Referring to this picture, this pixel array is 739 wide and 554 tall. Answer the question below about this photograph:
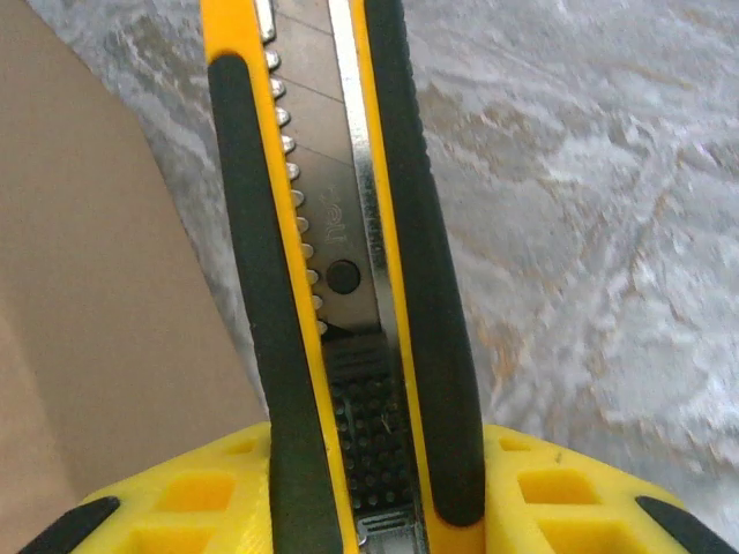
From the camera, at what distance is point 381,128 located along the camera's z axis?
0.069 m

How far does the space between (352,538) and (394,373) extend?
3.0 centimetres

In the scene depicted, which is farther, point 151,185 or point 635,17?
point 635,17

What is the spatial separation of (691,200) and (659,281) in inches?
2.05

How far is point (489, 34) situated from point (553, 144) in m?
0.081

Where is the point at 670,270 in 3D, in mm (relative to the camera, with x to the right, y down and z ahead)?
(167, -4, 250)

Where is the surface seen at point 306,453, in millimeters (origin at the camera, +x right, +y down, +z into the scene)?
(-11, 29, 73)

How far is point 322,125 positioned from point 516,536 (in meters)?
0.065

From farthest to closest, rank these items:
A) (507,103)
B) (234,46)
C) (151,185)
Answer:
(507,103)
(151,185)
(234,46)

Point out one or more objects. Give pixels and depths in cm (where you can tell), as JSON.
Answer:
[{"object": "box", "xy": [81, 289]}, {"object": "yellow-and-black utility knife", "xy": [336, 231], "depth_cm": 7.4}]

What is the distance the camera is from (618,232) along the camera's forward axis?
0.254m

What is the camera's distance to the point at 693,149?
10.27 inches

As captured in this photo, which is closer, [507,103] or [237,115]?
[237,115]

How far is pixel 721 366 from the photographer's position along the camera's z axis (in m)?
0.241

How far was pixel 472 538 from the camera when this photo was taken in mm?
75

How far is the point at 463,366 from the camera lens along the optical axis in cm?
7.3

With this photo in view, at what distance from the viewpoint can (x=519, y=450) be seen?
0.261 feet

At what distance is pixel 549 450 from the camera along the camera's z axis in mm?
77
